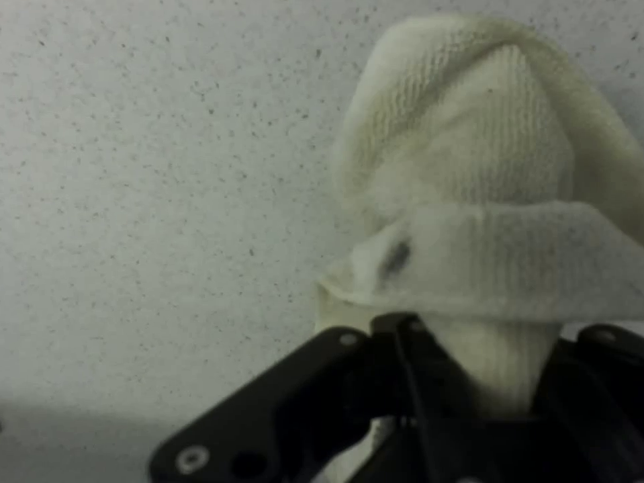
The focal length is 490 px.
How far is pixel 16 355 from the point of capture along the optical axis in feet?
1.086

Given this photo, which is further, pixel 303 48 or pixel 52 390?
pixel 52 390

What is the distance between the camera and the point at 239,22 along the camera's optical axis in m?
0.203

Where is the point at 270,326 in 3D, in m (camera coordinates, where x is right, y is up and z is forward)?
(-0.030, -0.050, 0.289)

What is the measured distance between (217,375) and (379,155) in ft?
0.703

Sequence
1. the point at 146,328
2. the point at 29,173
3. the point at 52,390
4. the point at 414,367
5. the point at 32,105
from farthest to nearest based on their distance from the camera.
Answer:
the point at 52,390 > the point at 146,328 > the point at 29,173 > the point at 32,105 > the point at 414,367

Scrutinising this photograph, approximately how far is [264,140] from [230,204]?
40 mm

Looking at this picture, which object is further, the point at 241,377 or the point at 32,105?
the point at 241,377

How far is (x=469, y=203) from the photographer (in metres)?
0.131

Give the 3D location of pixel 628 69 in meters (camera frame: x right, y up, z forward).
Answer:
(0.123, 0.069, 0.192)

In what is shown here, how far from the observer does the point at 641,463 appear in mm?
76

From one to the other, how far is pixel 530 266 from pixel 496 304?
12 millimetres

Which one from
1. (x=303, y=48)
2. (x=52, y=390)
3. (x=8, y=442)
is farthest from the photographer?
(x=8, y=442)

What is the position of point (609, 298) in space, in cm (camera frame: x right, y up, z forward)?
(7.2, -1.4, 12.0)

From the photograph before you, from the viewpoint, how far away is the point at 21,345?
0.325 m

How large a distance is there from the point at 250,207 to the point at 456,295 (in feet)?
0.485

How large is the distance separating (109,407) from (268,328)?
0.145m

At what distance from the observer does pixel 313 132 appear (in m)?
0.223

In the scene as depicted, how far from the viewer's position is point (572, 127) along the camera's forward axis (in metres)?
0.148

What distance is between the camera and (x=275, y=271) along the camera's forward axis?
0.877ft

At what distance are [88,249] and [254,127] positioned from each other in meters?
0.122

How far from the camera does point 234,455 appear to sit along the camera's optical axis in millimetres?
84

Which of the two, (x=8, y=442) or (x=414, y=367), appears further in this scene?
(x=8, y=442)
